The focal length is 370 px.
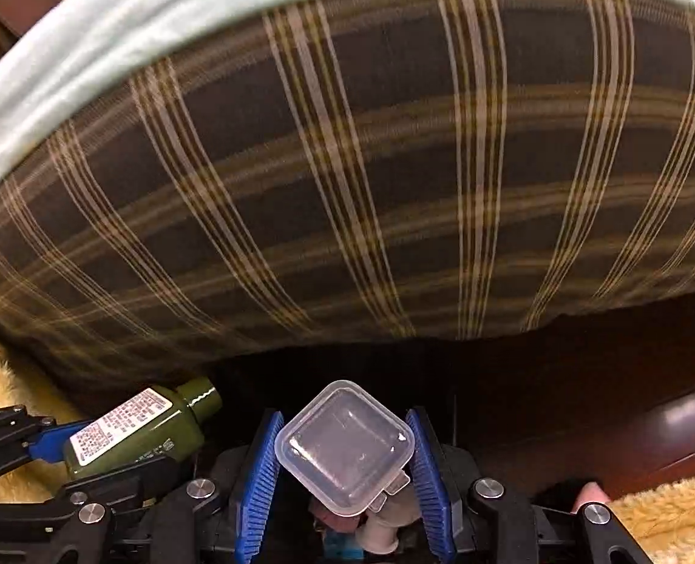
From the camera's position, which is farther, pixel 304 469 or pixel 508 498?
pixel 304 469

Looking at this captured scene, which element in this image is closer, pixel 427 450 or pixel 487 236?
pixel 427 450

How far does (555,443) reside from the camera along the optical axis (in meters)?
0.328

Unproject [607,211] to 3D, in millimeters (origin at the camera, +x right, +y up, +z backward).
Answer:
(95, 29, -111)

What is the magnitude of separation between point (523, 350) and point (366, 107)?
0.363 meters

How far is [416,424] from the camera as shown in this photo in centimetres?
10.3

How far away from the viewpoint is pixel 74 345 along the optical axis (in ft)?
0.609

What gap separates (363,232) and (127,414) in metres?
0.129

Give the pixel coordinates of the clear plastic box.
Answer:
[345,454]

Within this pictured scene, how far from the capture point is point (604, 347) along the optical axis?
1.173 feet

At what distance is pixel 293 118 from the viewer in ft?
0.286

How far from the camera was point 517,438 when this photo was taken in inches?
13.35

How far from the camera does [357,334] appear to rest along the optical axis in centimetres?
18.0

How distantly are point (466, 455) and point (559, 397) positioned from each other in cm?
33.8

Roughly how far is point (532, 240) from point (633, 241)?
0.178 feet

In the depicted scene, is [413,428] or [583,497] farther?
[583,497]

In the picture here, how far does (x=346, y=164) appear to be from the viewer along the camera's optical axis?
0.098 metres

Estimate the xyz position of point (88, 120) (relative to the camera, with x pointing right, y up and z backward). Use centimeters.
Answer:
(-7.2, 4.9, -8.1)
